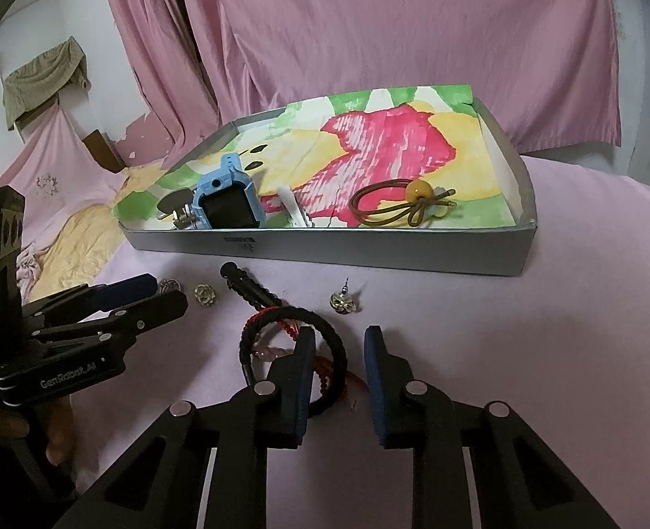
Query: Estimate the real-world distance between the tray at [379, 249] and pixel [248, 359]. Report lengths in cm. Digits only.
Result: 9
Query: how far away is the tray at [379, 249] from the camera in this shot
Report lengths in cm. Digits only.
Result: 14
Query: How far are pixel [268, 237] and pixel [380, 276] from each other (cm)? Digits only.
Result: 7
Query: I want to know how far pixel [141, 117] is from the camera. Report lengths in cm. Digits only.
Result: 143
Query: What's the camera depth reading for pixel [261, 355] (cm)? Digits only.
Result: 14
Query: Which is the closer of the two, pixel [380, 276] or pixel [449, 344]?
Result: pixel [449, 344]
Query: Is pixel [248, 359] farther from the camera than pixel [268, 237], or is it the other way around?
Result: pixel [268, 237]
